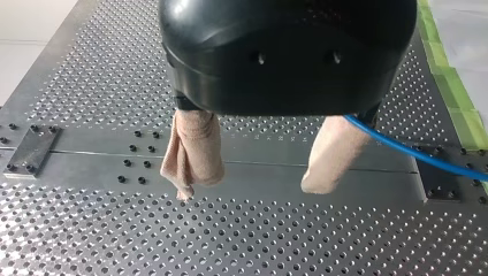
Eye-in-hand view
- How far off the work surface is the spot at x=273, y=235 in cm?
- Approx. 0.0 cm.
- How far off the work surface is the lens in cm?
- Approx. 44.0 cm.
